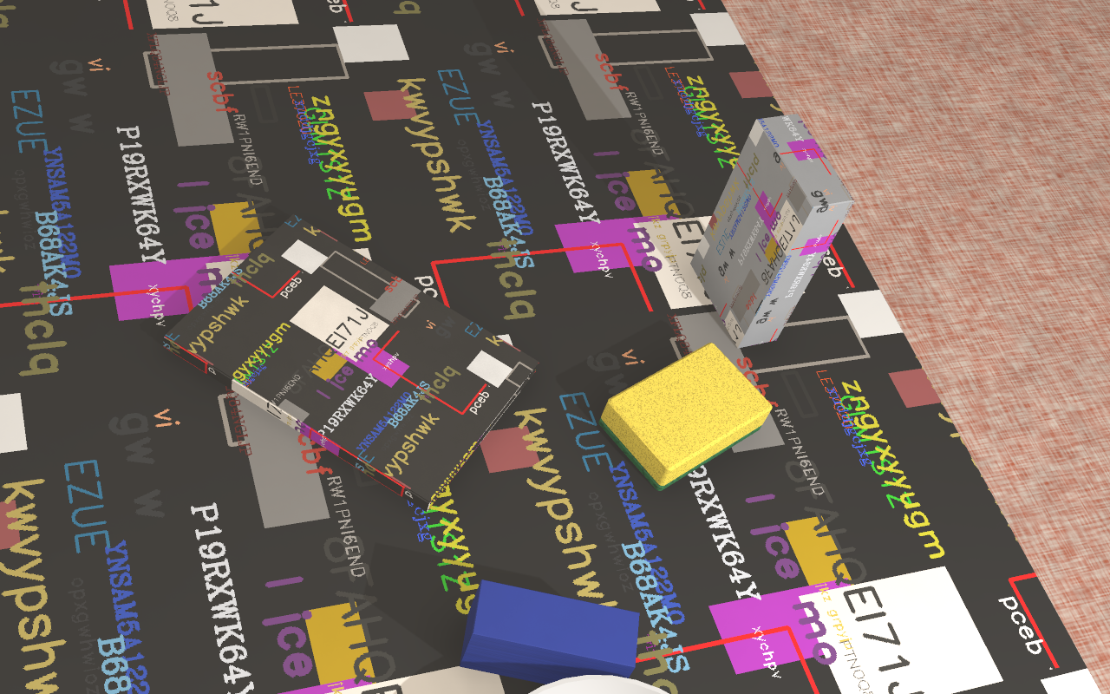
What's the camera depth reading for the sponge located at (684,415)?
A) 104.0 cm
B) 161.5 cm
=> A
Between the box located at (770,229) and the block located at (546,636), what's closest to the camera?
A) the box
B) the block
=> B
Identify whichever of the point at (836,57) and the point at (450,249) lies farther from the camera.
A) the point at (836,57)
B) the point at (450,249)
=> A
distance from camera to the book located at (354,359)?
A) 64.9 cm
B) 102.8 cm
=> B
